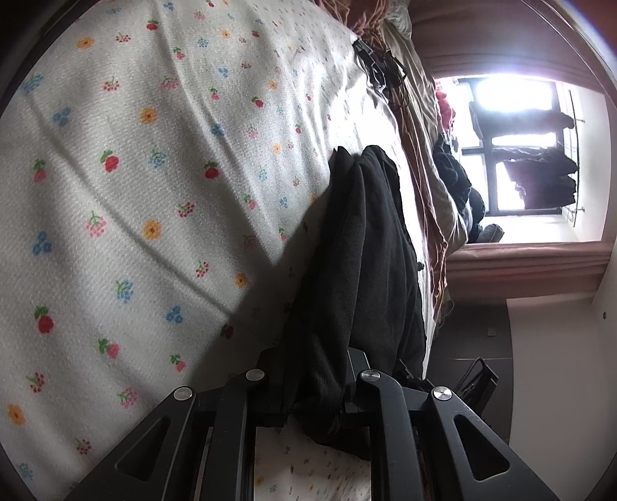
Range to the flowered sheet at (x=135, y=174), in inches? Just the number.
2.3

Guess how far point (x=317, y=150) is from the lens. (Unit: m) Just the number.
0.167

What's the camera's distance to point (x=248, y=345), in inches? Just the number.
4.2

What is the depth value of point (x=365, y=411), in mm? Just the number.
67

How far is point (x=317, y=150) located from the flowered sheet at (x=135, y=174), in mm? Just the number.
139

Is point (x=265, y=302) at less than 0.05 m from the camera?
No

